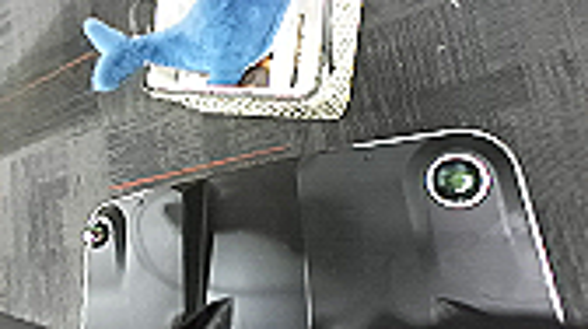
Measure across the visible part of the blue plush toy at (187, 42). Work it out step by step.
Physical span ≈ 32.1 cm
Endpoints: (97, 48), (271, 38)
Span in pixels = √((271 − 97)² + (48 − 38)²) = 174 px
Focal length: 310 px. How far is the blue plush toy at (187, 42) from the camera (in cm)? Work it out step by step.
Distance from the camera = focal length × physical span ÷ span in pixels = 310 × 32.1 ÷ 174 = 57.2 cm
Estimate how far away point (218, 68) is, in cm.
57.5
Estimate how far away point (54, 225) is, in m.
1.04
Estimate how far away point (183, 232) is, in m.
0.46
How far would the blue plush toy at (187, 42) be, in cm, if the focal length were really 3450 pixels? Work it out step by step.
Distance from the camera = focal length × physical span ÷ span in pixels = 3450 × 32.1 ÷ 174 = 636.5 cm
